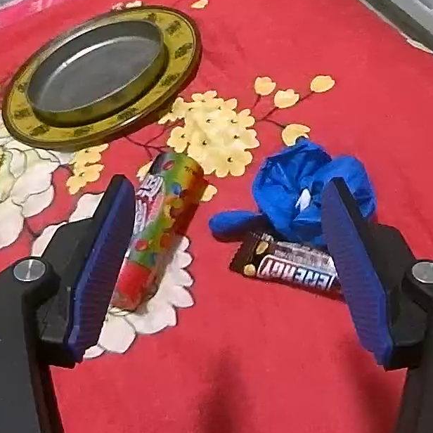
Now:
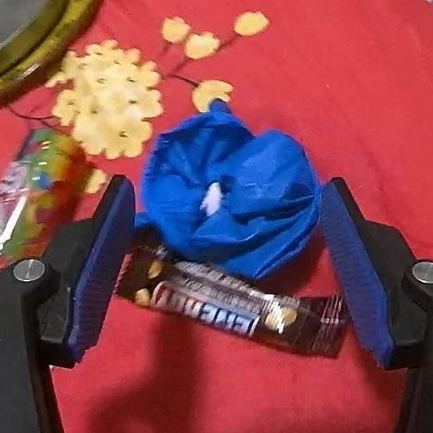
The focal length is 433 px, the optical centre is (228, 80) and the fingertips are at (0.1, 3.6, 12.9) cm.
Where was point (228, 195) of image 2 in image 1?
[317, 195]
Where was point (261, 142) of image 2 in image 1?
[337, 162]
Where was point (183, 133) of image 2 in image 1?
[283, 156]
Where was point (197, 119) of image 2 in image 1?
[291, 148]
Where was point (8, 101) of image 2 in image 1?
[126, 133]
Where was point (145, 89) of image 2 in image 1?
[244, 128]
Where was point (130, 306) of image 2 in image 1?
[240, 278]
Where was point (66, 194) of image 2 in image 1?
[188, 199]
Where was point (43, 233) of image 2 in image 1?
[174, 226]
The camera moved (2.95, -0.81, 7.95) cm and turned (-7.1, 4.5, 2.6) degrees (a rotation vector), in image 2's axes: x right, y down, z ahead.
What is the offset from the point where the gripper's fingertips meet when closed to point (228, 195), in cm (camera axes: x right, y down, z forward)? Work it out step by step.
Match in image 1: (317, 195)
Lens distortion: small
Corrected for the turn = (317, 195) rotated by (7.1, -4.5, -2.6) degrees = (284, 135)
Shift in y = 135 − 195 = -60 px
Pixels from centre = 135 − 80 = 55 px
Depth = (focal length × move down − pixels from centre × move ahead) / shift = (433 × (-0.81) − 55 × 7.95) / (-60) = (-350.73 − 437.25) / (-60) = -787.98 / (-60) = 13.1 cm
Right of the camera = (x − centre x) × depth / focal length = (228 − 228) × 13.1 / 433 = 0.0 cm
Down from the camera = (y − centre y) × depth / focal length = (195 − 80) × 13.1 / 433 = 3.5 cm
From the fingertips = (right, down, depth) − fingertips = (0.0, 3.5, 13.1) − (0.1, 3.6, 12.9) = (-0.1, -0.1, 0.2) cm
Is that point where the fingertips would close? yes
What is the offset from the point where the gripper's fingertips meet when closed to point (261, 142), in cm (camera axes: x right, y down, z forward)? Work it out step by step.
Match in image 1: (337, 162)
Lens distortion: too large to triangulate
Estimated depth ≈ 14.1 cm
Right of the camera = (x − centre x) × depth / focal length = (261 − 228) × 14.1 / 433 = 1.1 cm
Down from the camera = (y − centre y) × depth / focal length = (142 − 80) × 14.1 / 433 = 2.0 cm
From the fingertips = (right, down, depth) − fingertips = (1.1, 2.0, 14.1) − (0.1, 3.6, 12.9) = (1.0, -1.6, 1.2) cm
Is that point where the fingertips would close? no
